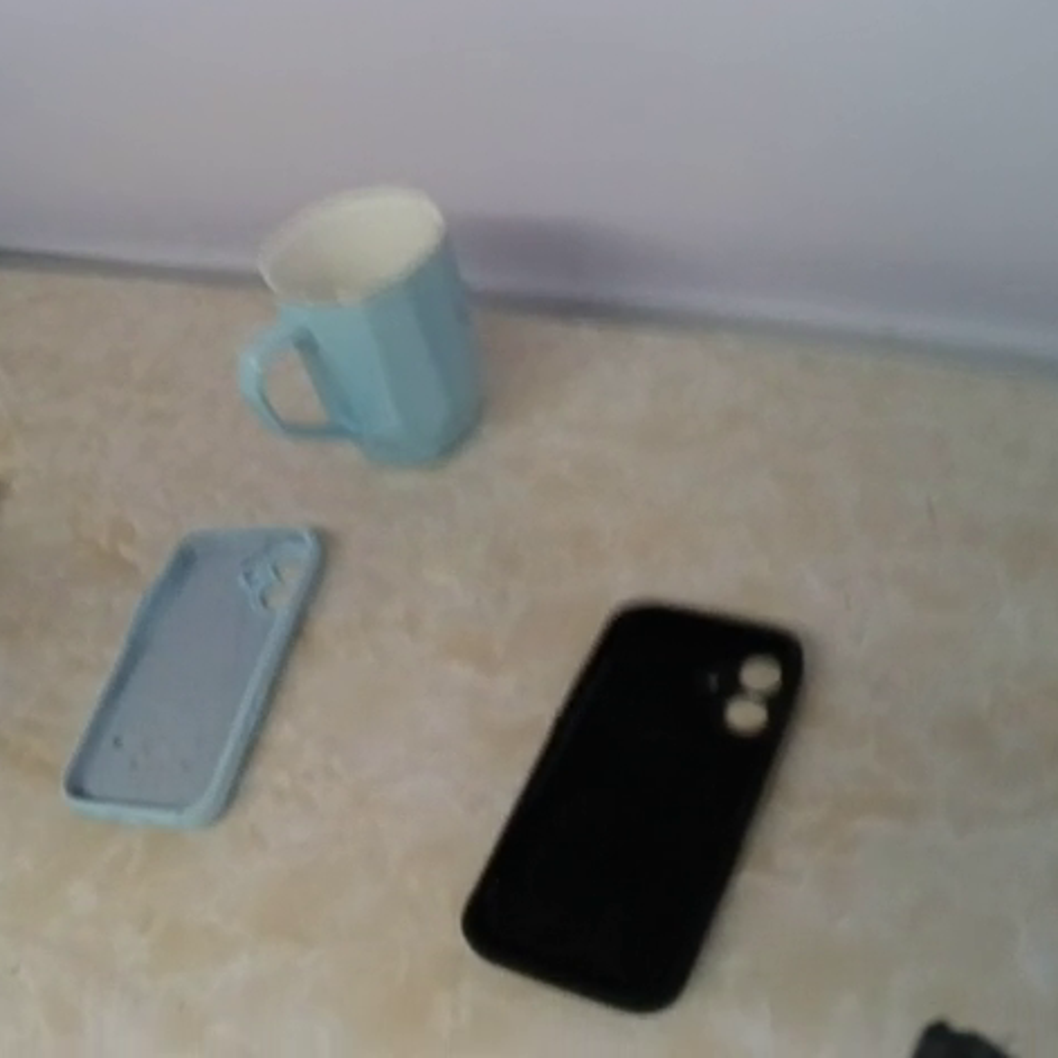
Seen from the camera, the light blue mug at (x=385, y=340) lies at a depth of 47.3 cm.
Width-wise, the light blue mug at (x=385, y=340) comes in at 8.9 cm.
Relative to the camera, the pale blue soft phone case at (x=180, y=708) sits at a depth of 47.3 cm.
